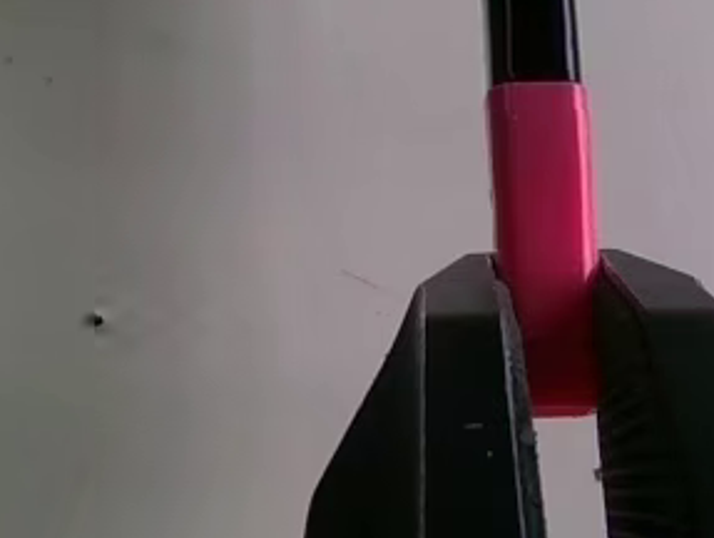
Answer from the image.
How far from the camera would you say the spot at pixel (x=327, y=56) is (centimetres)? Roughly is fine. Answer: 15 centimeters or so.
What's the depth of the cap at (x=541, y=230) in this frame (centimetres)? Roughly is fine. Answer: Maybe 9 centimeters.
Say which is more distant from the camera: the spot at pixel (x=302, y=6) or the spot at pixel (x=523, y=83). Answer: I think the spot at pixel (x=302, y=6).
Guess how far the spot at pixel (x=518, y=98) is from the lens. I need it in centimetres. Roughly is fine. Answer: I'd estimate 10 centimeters.
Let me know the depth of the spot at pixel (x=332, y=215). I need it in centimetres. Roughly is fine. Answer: Roughly 15 centimeters.
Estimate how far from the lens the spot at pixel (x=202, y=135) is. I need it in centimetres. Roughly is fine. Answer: It's roughly 15 centimeters from the lens.
